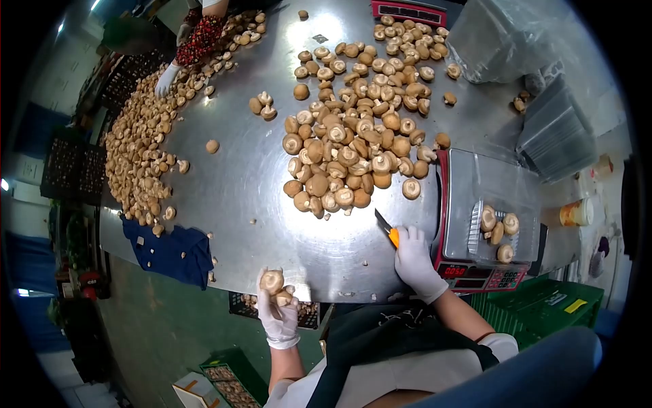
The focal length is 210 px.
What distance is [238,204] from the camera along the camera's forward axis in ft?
1.770

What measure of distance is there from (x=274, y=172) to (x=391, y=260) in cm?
36.3

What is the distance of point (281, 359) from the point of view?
31.3 cm

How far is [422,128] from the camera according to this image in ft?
1.523

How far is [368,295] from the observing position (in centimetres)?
44.8

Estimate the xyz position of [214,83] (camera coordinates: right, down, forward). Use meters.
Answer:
(-0.396, -0.472, 0.621)

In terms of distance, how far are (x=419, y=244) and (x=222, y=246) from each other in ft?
1.631

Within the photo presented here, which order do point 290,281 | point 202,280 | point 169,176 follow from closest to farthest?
point 290,281
point 202,280
point 169,176

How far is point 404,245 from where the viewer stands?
36.8 centimetres

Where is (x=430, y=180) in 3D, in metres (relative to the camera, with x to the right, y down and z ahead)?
(0.269, -0.063, 0.448)

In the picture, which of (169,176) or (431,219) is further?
(169,176)

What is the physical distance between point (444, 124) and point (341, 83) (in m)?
0.313

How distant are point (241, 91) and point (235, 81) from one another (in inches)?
2.67

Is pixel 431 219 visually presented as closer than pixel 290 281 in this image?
Yes

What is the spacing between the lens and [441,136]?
16.71 inches

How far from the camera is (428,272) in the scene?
0.328 m

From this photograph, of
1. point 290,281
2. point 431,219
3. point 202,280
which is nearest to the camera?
point 431,219

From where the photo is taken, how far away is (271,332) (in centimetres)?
31.7

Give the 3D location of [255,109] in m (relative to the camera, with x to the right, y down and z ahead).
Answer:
(-0.178, -0.277, 0.529)

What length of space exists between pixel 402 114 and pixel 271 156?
0.369 m

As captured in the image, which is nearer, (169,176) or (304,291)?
(304,291)

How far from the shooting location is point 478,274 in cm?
34.3

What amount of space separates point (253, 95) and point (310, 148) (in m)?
0.306
